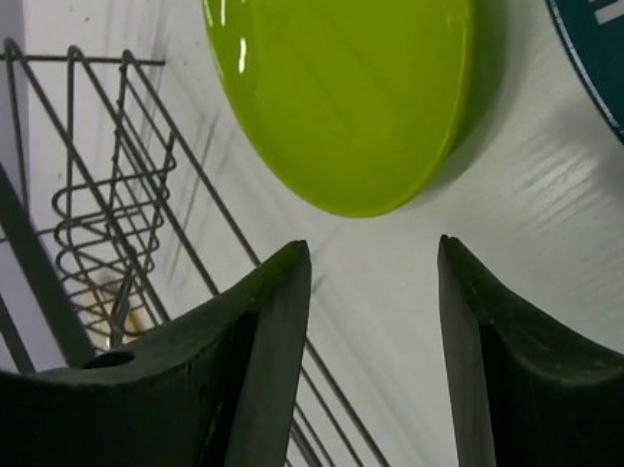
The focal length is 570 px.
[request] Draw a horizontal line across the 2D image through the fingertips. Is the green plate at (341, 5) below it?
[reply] No
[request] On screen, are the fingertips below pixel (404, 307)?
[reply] No
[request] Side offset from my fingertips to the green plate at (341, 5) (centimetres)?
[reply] Left 1.3 cm
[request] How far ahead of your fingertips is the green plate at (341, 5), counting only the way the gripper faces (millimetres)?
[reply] 102 mm
